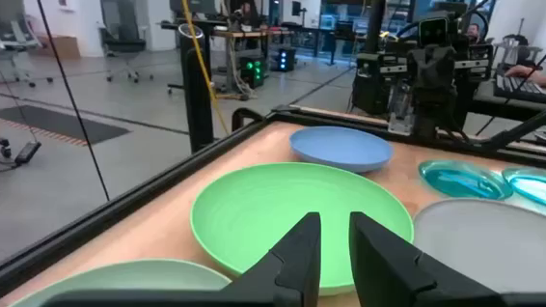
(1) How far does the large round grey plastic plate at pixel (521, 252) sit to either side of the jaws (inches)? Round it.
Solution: right: 10
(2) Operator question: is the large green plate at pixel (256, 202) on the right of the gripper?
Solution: No.
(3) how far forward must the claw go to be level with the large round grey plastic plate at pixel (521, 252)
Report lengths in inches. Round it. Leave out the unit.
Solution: 9
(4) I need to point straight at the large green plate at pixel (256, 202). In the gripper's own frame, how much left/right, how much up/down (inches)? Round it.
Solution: left: 3, down: 4
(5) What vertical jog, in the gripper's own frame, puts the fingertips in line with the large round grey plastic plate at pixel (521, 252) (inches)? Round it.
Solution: down: 6
